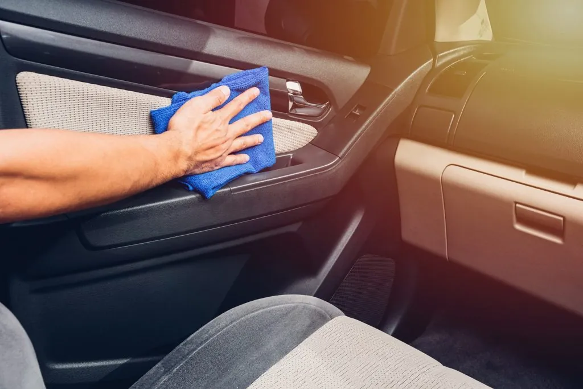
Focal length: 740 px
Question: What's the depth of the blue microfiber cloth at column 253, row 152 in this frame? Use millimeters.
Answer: 1355 millimeters

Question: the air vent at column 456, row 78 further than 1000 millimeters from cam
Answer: yes

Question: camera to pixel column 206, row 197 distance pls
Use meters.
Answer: 1.280 meters

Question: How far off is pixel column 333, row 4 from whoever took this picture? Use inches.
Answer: 59.9 inches

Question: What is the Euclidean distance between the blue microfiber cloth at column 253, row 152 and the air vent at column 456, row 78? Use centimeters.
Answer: 40.2 centimeters

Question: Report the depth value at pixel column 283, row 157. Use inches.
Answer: 56.2 inches

